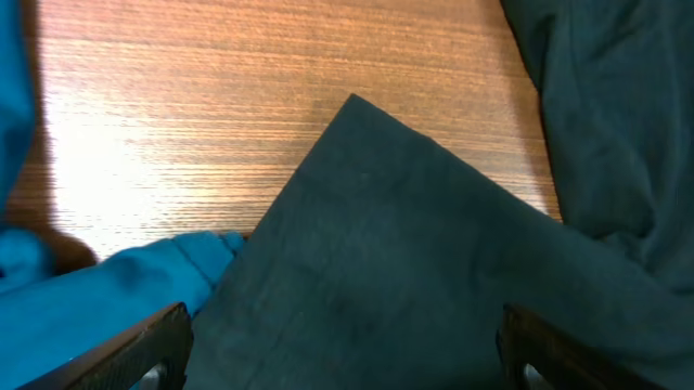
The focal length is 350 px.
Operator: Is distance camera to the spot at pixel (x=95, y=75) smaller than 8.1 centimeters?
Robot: no
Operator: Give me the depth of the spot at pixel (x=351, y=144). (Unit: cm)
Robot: 20.9 centimeters
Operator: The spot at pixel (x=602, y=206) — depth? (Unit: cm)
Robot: 22.8 centimeters
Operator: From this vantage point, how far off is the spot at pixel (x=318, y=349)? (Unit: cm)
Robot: 19.4 centimeters
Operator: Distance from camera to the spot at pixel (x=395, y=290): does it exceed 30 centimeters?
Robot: no
